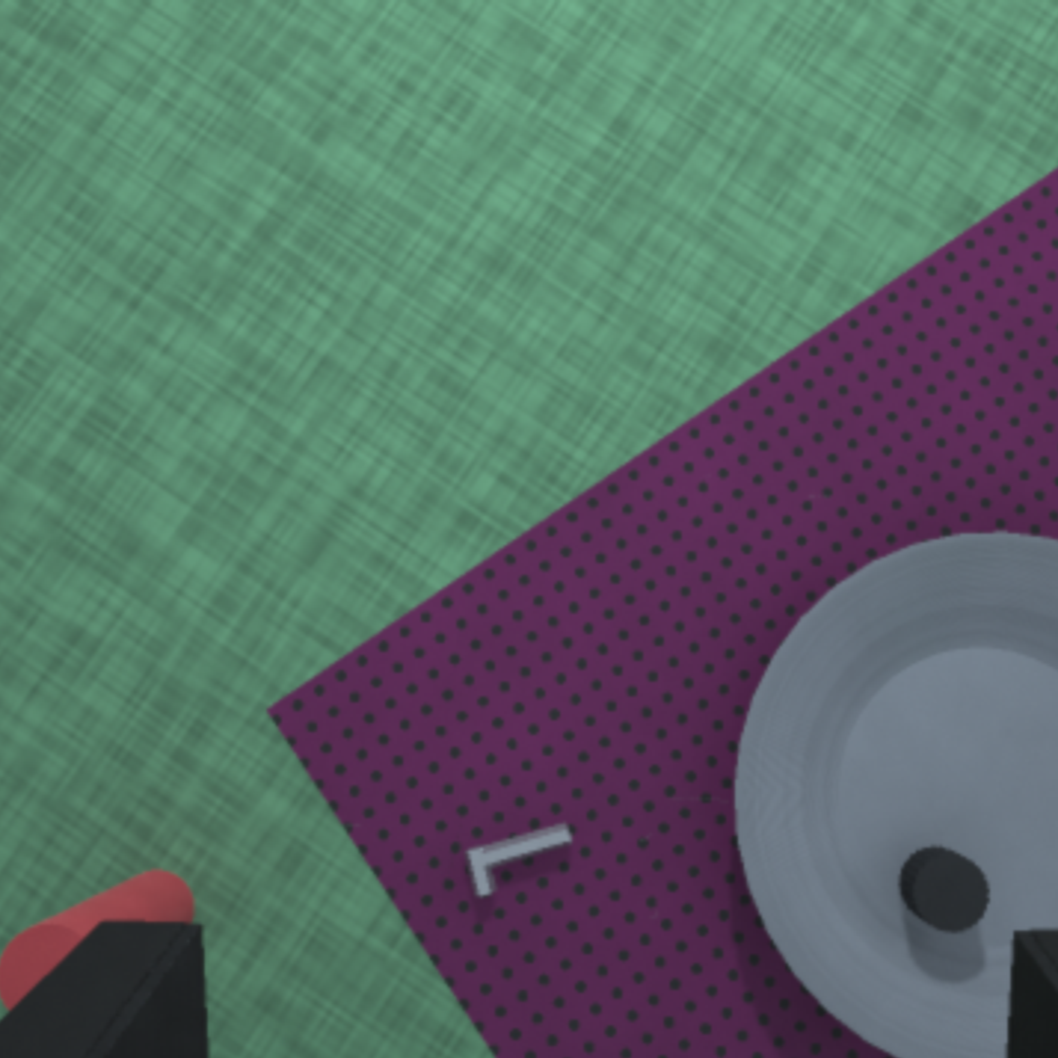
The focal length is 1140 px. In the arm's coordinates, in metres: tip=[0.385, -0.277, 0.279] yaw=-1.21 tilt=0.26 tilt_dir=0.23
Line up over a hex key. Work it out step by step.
Hex key: at (511, 852)
Where the gripper would land: (578, 764)
Gap right in the image ≈ -0.024 m
Gap up in the image ≈ -0.030 m
Image right, in the arm's axes = (cos(yaw), sin(yaw)) = (cos(-1.21), sin(-1.21)) = (0.353, -0.936)
Image up, in the arm's axes = (-sin(yaw), cos(yaw)) = (0.936, 0.353)
Move = gap right · image right + gap up · image up = -0.024 · (0.353, -0.936) + (-0.030) · (0.936, 0.353) = (-0.037, 0.012) m
New position = tip + move = (0.385, -0.277) + (-0.037, 0.012) = (0.348, -0.265) m
Distance to move = √((-0.037)² + 0.012²) = 0.039 m
Lined up before the move (within 0.02 m)? 0.039 ≥ 0.02, so no
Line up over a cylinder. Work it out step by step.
Cylinder: at (69, 926)
Where the gripper would land: (578, 764)
Gap right in the image ≈ -0.146 m
Gap up in the image ≈ -0.039 m
Image right, in the arm's axes = (cos(yaw), sin(yaw)) = (cos(-1.21), sin(-1.21)) = (0.353, -0.936)
Image up, in the arm's axes = (-sin(yaw), cos(yaw)) = (0.936, 0.353)
Move = gap right · image right + gap up · image up = -0.146 · (0.353, -0.936) + (-0.039) · (0.936, 0.353) = (-0.088, 0.123) m
New position = tip + move = (0.385, -0.277) + (-0.088, 0.123) = (0.297, -0.154) m
Distance to move = √((-0.088)² + 0.123²) = 0.151 m
Lined up before the move (within 0.02 m)? 0.151 ≥ 0.02, so no
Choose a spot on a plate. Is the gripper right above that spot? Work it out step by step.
Plate: at (1003, 769)
Where the gripper would land: (578, 764)
Gap right in the image ≈ 0.154 m
Gap up in the image ≈ 0.000 m
Image right, in the arm's axes = (cos(yaw), sin(yaw)) = (cos(-1.21), sin(-1.21)) = (0.353, -0.936)
Image up, in the arm's axes = (-sin(yaw), cos(yaw)) = (0.936, 0.353)
Move = gap right · image right + gap up · image up = 0.154 · (0.353, -0.936) + 0.000 · (0.936, 0.353) = (0.054, -0.144) m
New position = tip + move = (0.385, -0.277) + (0.054, -0.144) = (0.439, -0.421) m
Distance to move = √(0.054² + (-0.144)²) = 0.154 m
Lined up (within 0.02 m)? 0.154 ≥ 0.02, so no
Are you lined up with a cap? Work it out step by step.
Cap: at (943, 890)
Where the gripper would land: (578, 764)
Gap right in the image ≈ 0.125 m
Gap up in the image ≈ -0.040 m
Image right, in the arm's axes = (cos(yaw), sin(yaw)) = (cos(-1.21), sin(-1.21)) = (0.353, -0.936)
Image up, in the arm's axes = (-sin(yaw), cos(yaw)) = (0.936, 0.353)
Move = gap right · image right + gap up · image up = 0.125 · (0.353, -0.936) + (-0.040) · (0.936, 0.353) = (0.007, -0.131) m
New position = tip + move = (0.385, -0.277) + (0.007, -0.131) = (0.392, -0.408) m
Distance to move = √(0.007² + (-0.131)²) = 0.131 m
Lined up (within 0.02 m)? 0.131 ≥ 0.02, so no
